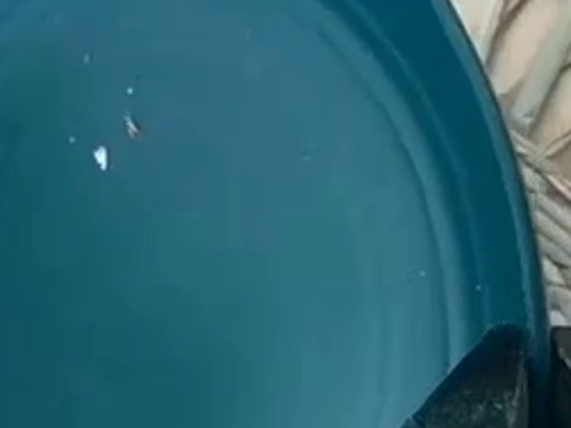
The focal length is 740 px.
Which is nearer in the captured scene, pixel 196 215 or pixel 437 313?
pixel 437 313

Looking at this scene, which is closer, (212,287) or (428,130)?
(428,130)

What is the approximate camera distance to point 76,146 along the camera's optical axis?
0.182 metres

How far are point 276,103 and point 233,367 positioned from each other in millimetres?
55

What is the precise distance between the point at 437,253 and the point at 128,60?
8.4cm

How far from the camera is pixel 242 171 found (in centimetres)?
15.8

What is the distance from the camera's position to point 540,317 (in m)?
0.100

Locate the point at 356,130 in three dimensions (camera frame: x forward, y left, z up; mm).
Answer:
(144, -14, 16)

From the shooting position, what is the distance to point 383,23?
0.446 ft

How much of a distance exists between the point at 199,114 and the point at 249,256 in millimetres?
32

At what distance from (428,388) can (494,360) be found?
0.048 meters

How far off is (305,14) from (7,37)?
0.265ft

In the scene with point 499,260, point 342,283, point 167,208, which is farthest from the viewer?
point 167,208

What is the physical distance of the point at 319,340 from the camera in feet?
0.486

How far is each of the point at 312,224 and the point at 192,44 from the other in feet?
0.155

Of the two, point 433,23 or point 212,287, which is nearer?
point 433,23

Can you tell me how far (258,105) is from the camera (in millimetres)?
156

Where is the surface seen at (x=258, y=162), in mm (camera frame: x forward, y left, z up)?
(156, 5, 10)

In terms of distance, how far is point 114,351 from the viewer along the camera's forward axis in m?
0.176

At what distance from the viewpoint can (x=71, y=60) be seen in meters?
0.183

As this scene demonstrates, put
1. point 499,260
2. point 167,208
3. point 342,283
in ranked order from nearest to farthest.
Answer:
point 499,260 → point 342,283 → point 167,208

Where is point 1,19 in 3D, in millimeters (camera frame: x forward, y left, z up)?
(194, 64, 46)

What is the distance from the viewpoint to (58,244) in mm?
185
